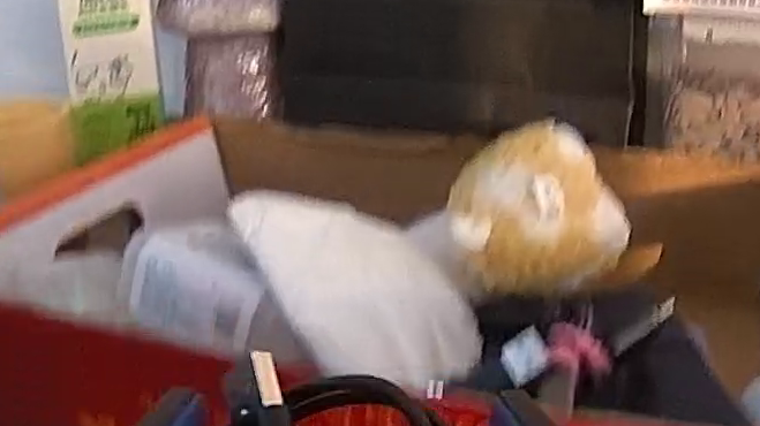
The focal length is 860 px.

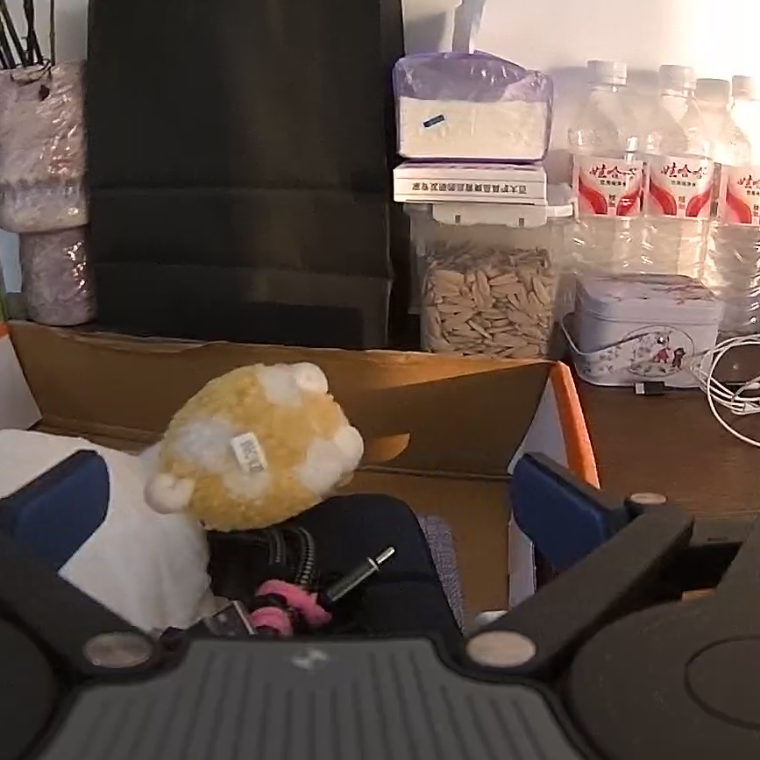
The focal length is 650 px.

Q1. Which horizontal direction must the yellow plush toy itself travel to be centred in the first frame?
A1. left

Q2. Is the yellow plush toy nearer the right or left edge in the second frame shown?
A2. left

